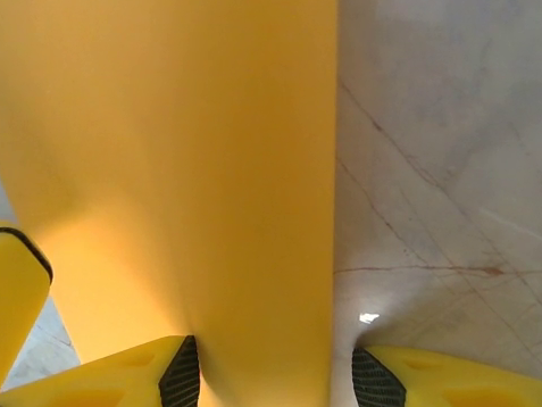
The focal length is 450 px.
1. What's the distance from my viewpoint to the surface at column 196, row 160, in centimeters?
7.7 centimeters.
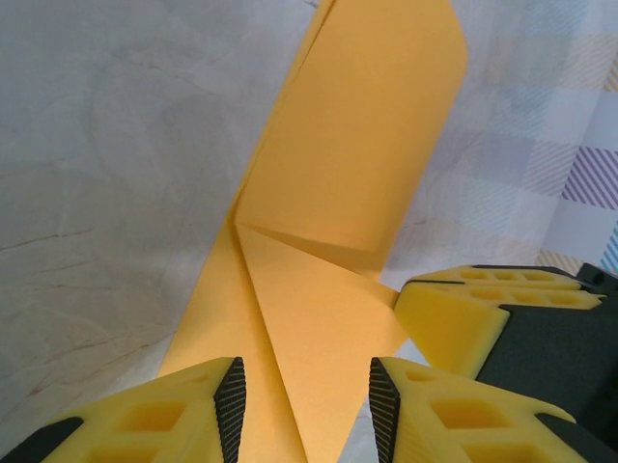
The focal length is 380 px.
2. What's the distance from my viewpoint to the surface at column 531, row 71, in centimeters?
25.7 centimeters.
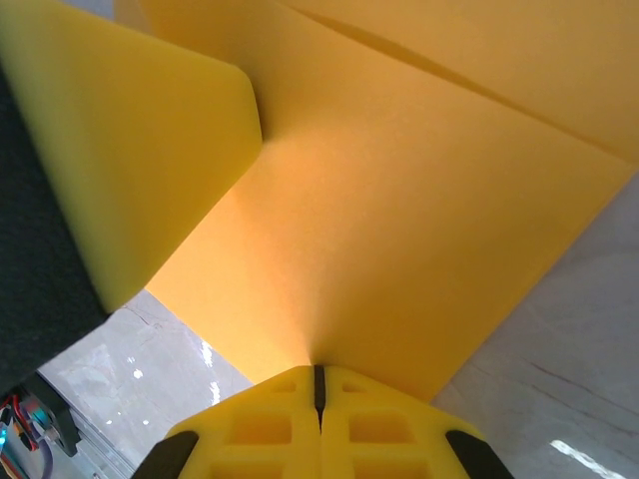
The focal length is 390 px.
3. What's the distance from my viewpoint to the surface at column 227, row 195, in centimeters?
8.5 centimeters.
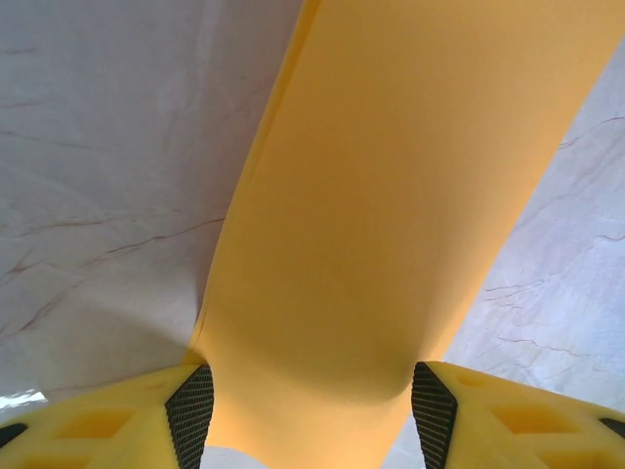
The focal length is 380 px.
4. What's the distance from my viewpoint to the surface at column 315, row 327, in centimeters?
9.9 centimeters.
